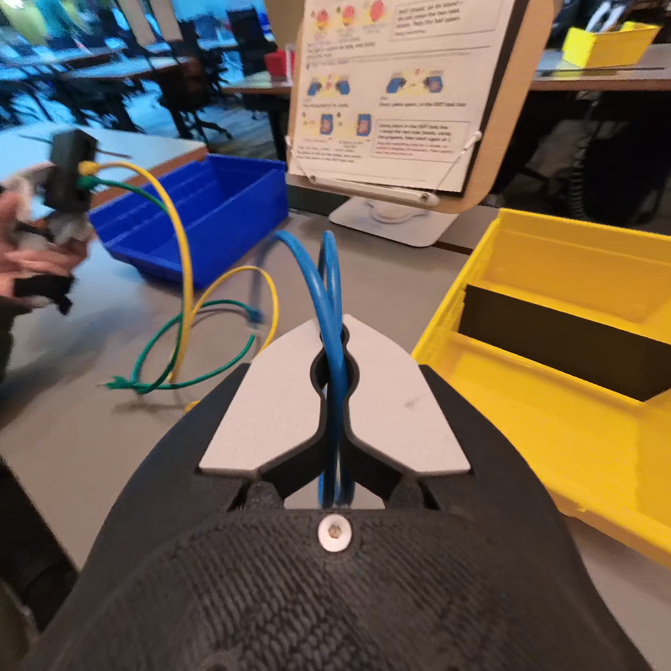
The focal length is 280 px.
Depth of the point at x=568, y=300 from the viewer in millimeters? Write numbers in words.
three hundred seventy-nine millimetres
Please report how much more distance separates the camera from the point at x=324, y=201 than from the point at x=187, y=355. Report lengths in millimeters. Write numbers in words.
two hundred sixty-one millimetres
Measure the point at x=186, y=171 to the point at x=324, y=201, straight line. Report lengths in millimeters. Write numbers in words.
two hundred ninety-one millimetres
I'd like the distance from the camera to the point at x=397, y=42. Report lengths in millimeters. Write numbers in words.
three hundred seventy millimetres
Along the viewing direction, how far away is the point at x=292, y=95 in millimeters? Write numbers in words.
four hundred fifty-nine millimetres
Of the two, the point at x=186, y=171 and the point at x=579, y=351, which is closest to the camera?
the point at x=579, y=351
